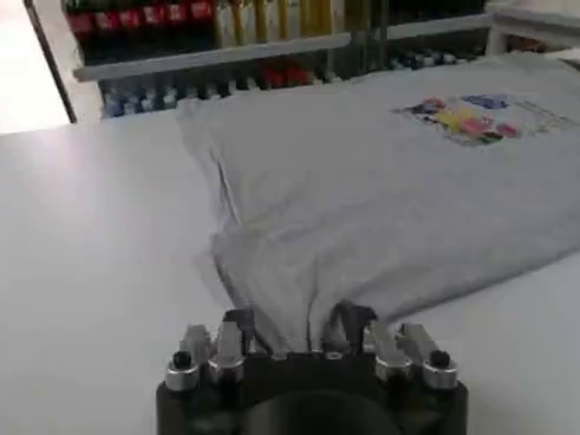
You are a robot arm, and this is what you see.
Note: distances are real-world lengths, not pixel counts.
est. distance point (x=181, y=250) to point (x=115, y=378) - 108 millimeters
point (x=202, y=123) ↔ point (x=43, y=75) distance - 1693 millimeters
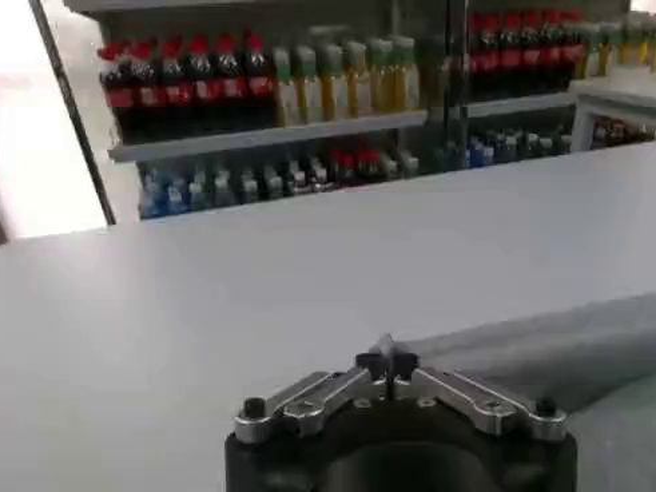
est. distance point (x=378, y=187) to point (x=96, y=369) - 365 millimeters
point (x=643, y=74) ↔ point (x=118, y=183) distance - 1756 millimeters
